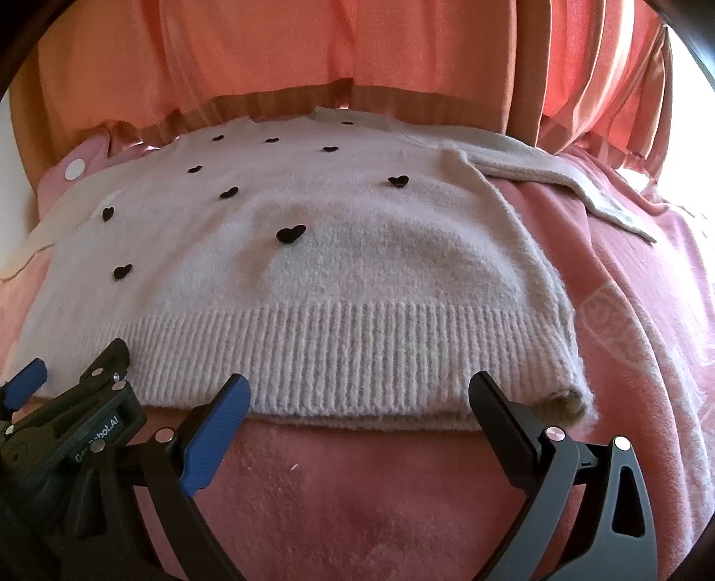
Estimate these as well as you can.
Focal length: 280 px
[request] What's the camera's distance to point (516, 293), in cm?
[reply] 13.5
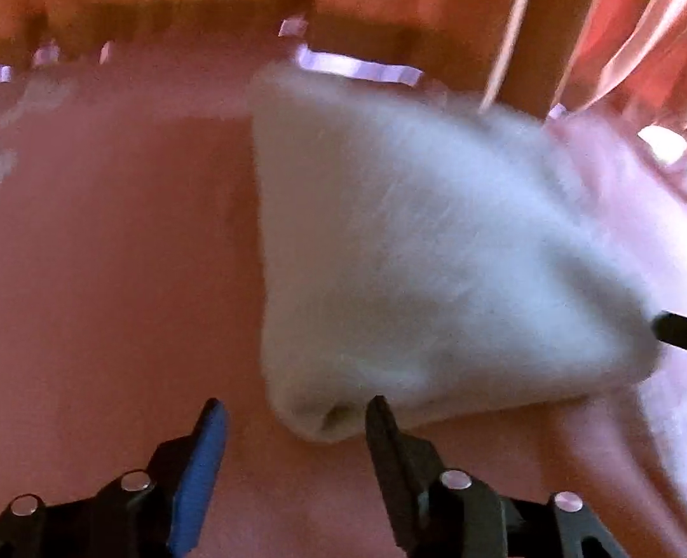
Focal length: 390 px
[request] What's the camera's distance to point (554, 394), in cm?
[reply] 18.4
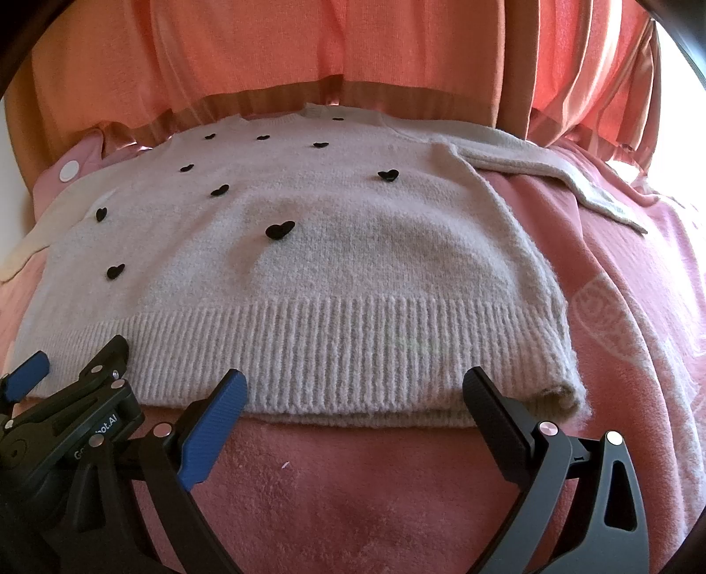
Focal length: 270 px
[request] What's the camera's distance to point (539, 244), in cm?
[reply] 19.0
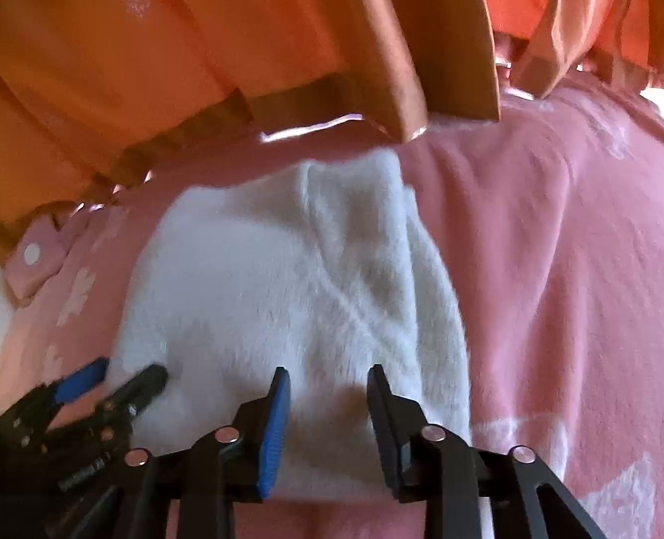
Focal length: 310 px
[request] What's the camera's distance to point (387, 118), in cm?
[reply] 33.4
